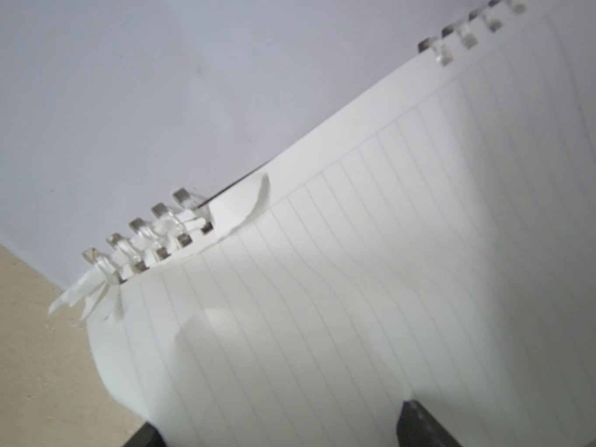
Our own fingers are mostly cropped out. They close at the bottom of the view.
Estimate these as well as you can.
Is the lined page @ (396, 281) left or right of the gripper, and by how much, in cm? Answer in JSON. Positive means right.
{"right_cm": 3.5}

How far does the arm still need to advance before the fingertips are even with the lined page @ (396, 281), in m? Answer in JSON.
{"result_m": 0.022}

